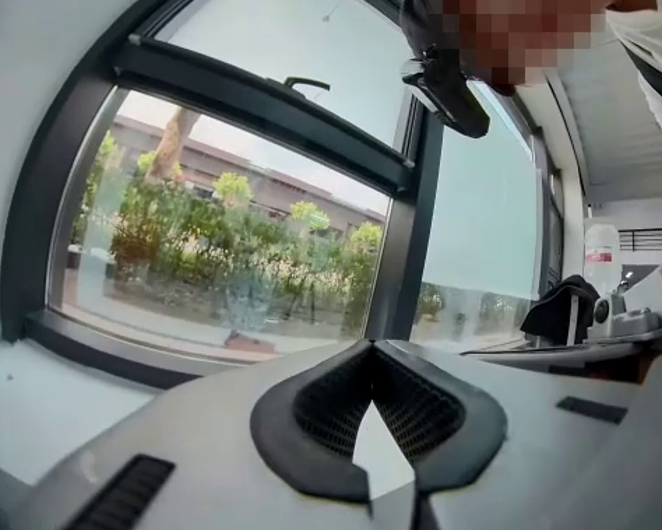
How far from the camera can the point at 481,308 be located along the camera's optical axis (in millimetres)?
944

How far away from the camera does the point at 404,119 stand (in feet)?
1.894

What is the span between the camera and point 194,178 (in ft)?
1.445

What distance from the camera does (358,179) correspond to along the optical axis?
0.582 meters

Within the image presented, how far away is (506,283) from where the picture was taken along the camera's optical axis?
1.065 metres

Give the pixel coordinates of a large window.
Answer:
(257, 216)

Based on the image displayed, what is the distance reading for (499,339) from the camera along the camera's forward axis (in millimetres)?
1088

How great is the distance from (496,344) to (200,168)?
1677 millimetres

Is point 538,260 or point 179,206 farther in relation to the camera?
point 538,260

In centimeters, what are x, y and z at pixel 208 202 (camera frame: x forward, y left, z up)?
(46.2, 29.2, 13.9)

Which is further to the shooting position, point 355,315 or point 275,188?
point 355,315

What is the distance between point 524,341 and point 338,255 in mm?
1788

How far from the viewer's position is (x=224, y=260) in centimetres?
49.3

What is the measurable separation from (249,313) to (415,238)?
0.480 m

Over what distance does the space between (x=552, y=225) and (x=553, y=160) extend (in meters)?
1.082

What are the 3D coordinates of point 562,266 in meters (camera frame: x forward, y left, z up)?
(1.675, -2.799, -0.126)

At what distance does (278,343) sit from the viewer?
0.562m
